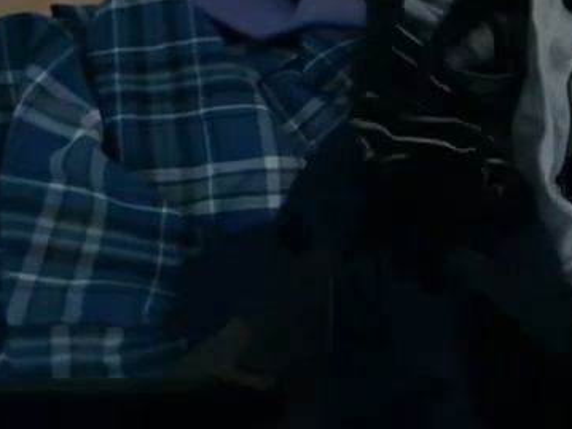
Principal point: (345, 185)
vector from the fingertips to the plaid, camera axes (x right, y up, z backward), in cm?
-11.5, 4.3, -11.5
